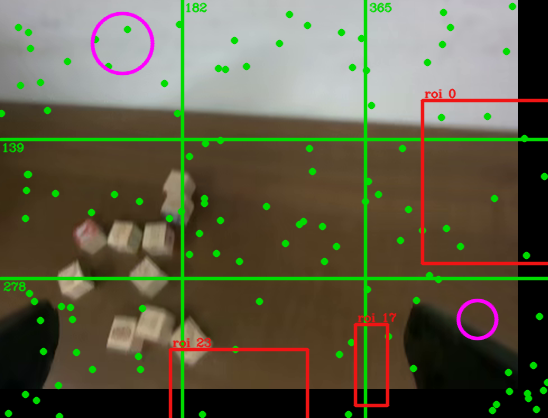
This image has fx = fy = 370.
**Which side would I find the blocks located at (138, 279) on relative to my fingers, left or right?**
left

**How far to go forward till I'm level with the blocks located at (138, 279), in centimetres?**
27.9

